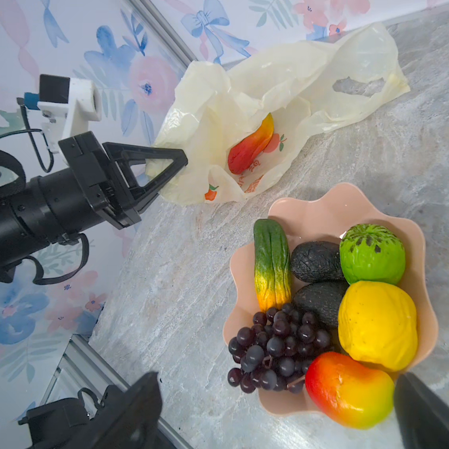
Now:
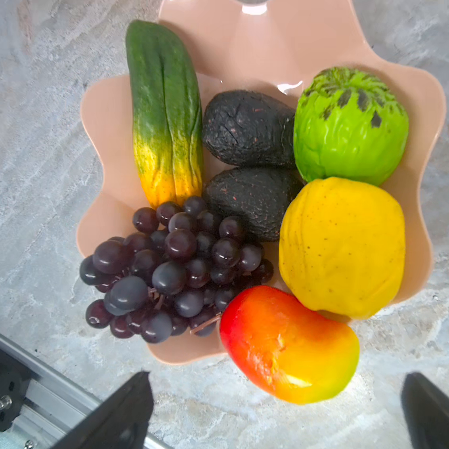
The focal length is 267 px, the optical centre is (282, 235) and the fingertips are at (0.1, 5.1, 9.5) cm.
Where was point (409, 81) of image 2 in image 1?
[400, 225]
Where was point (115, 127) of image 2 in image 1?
[245, 269]
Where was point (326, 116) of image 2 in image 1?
[351, 250]
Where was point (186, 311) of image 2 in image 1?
[285, 371]
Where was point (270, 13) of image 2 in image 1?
[322, 202]
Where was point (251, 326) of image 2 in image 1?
[322, 371]
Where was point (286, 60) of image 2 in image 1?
[334, 222]
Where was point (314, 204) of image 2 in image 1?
[351, 296]
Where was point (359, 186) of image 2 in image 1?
[375, 283]
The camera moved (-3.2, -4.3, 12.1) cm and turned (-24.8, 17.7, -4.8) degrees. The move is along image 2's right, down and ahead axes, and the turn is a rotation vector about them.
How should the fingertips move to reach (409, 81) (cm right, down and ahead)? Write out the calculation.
Match in image 1: (400, 225)
Lens distortion: small
With the camera's turn undone = (400, 225) rotated by (24.8, -17.7, 4.8) degrees = (322, 112)
Disparity in x = 322 − 409 = -87 px
Pixels from centre = 322 − 282 = 40 px
Depth = (focal length × move right − pixels from centre × move ahead) / disparity = (267 × (-3.2) − 40 × 12.1) / (-87) = (-854.4 − 484) / (-87) = -1338.4 / (-87) = 15.4 cm
Right of the camera ≈ 7.4 cm
Down from the camera ≈ -8.3 cm
Offset = (right, down, depth) − fingertips = (7.4, -8.3, 15.4) − (0.1, 5.1, 9.5) = (7.3, -13.4, 5.9) cm
Between the fingers? no
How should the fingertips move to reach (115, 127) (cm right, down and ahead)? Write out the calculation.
Match in image 1: (245, 269)
Lens distortion: small
With the camera's turn undone = (245, 269) rotated by (24.8, -17.7, 4.8) degrees = (151, 139)
Disparity in x = 151 − 115 = 36 px
Pixels from centre = 151 − 282 = -131 px
Depth = (focal length × move right − pixels from centre × move ahead) / disparity = (267 × (-3.2) − (-131) × 12.1) / 36 = (-854.4 − (-1585.1)) / 36 = 730.7 / 36 = 20.3 cm
Right of the camera ≈ -12.6 cm
Down from the camera ≈ -7.7 cm
Offset = (right, down, depth) − fingertips = (-12.6, -7.7, 20.3) − (0.1, 5.1, 9.5) = (-12.7, -12.8, 10.8) cm
Between the fingers? no
